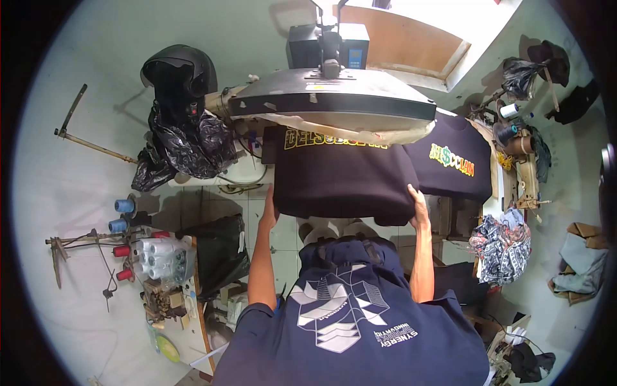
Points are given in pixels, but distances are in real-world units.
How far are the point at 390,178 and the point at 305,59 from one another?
0.508m

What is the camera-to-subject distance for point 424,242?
1.619ft

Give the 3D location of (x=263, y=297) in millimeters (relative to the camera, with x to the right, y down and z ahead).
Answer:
(-120, 241, 403)

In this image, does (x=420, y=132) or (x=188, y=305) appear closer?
(x=420, y=132)

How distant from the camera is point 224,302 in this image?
1.453 m

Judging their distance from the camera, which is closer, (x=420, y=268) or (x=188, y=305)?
(x=420, y=268)

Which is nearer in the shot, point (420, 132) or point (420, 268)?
point (420, 132)

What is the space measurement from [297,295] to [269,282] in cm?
12.7

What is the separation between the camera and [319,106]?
306 mm

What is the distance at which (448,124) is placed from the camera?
2.378ft

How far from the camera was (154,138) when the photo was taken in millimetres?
511

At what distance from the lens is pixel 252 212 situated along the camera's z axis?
1.562m

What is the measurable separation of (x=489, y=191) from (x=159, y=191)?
2.002m

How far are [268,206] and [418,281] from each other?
19.63 inches

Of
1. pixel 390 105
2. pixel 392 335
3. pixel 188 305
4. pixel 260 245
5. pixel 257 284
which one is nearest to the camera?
pixel 392 335

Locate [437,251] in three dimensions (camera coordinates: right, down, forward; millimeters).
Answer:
(1066, 503, 1423)

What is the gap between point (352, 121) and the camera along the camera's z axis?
348 mm

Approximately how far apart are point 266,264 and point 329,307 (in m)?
0.245

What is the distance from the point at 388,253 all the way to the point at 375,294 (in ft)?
0.622

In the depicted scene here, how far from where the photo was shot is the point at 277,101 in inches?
11.88

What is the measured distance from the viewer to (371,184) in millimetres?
579

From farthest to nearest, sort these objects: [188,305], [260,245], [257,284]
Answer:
[188,305]
[260,245]
[257,284]

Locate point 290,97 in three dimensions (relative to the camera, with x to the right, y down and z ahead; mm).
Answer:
(-41, -159, 300)
